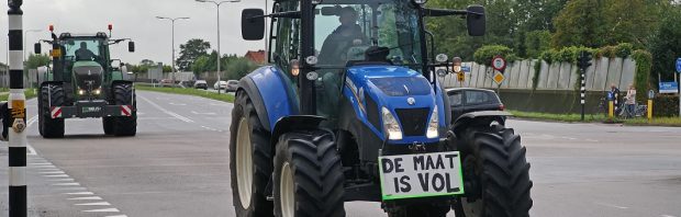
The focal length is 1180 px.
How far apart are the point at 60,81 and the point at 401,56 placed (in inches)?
879

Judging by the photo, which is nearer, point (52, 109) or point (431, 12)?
point (431, 12)

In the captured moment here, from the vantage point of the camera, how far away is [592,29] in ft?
258

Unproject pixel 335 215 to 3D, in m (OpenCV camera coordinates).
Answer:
(-0.04, 0.77, 8.52)

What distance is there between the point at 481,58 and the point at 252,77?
185 ft

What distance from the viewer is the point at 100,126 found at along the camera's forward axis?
38.6 metres

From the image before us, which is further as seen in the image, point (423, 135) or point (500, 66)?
point (500, 66)

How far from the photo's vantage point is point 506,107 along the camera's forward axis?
61.6 metres

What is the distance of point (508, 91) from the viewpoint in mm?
62531

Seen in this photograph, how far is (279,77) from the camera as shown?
35.0 feet

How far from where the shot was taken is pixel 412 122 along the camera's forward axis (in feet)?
28.6

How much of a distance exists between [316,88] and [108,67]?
75.3ft

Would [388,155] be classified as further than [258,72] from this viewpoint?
No

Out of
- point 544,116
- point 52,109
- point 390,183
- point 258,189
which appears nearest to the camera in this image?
point 390,183

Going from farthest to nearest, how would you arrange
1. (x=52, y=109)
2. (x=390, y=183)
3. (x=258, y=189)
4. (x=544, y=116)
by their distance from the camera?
(x=544, y=116) > (x=52, y=109) > (x=258, y=189) > (x=390, y=183)

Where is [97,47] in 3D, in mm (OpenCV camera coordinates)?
(-6597, -1653, 32094)

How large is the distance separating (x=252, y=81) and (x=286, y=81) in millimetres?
538

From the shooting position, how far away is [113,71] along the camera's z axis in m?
32.0

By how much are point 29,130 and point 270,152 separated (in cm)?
2718

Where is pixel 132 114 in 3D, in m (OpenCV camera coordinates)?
(-5.45, 0.16, 30.97)

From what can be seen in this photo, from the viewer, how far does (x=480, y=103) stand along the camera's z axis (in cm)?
2980

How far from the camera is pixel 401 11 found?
10.1 meters

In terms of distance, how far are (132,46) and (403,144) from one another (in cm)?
2586
